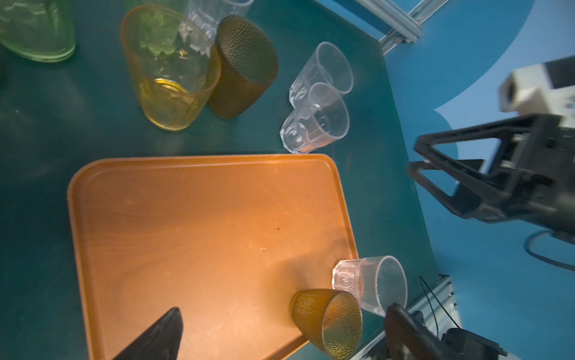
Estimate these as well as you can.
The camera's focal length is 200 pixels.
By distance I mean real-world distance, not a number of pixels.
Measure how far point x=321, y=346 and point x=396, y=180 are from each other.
roughly 0.452 m
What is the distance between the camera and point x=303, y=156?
roughly 0.364 m
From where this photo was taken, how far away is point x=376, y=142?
roughly 0.525 m
